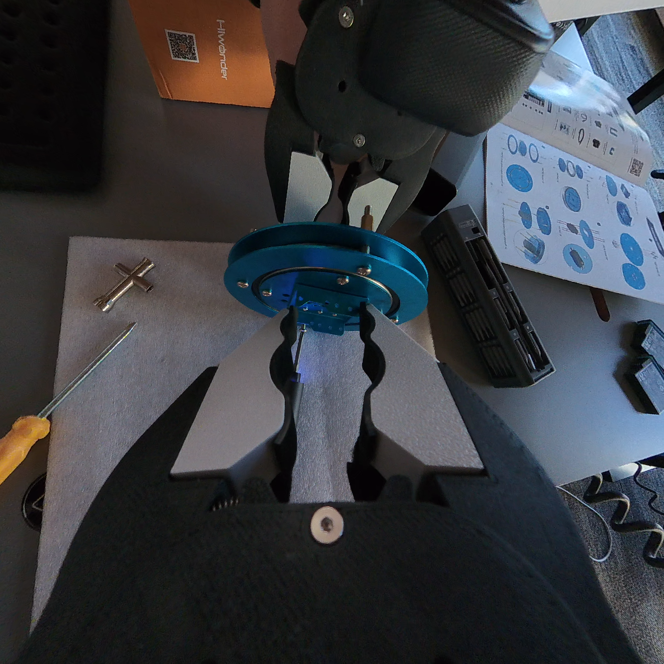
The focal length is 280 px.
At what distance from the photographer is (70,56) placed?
20.9cm

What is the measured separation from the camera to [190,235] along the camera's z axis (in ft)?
0.729

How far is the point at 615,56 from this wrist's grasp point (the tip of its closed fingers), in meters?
3.345

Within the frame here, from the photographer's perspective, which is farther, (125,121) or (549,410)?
(549,410)

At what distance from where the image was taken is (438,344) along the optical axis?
0.262 m

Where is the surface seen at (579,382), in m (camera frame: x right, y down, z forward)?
(0.266, 0.054, 0.299)

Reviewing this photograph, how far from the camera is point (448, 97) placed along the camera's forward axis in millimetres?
68

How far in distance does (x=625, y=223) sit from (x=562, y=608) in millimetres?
526

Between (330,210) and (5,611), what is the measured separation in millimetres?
338

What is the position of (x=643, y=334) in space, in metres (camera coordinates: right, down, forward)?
(0.371, 0.003, 0.332)

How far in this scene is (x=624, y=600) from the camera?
1048 mm

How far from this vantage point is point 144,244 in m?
0.210

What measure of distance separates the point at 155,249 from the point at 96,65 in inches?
6.31

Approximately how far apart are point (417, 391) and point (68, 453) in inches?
8.34

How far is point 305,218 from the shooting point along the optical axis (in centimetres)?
17.3

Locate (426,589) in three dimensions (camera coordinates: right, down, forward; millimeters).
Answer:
(14, 40, 43)

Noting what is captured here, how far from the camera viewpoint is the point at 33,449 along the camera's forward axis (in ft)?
0.550

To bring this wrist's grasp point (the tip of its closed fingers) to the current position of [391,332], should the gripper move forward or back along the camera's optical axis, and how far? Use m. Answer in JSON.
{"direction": "back", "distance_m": 0.043}

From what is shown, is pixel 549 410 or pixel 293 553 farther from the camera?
pixel 549 410

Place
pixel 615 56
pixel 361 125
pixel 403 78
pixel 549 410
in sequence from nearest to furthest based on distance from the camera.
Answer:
pixel 403 78 → pixel 361 125 → pixel 549 410 → pixel 615 56

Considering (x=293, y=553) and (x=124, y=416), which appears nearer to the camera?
(x=293, y=553)

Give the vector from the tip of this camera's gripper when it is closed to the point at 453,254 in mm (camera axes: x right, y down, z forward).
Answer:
(113, -58, 103)

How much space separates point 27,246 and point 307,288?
0.205 m

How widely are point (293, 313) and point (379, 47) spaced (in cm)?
8.9

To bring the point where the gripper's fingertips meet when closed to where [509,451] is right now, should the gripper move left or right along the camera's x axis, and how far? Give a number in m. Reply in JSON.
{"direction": "right", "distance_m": 0.044}

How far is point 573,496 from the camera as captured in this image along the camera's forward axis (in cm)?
109.0

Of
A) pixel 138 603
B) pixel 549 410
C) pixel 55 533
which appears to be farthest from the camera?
pixel 549 410
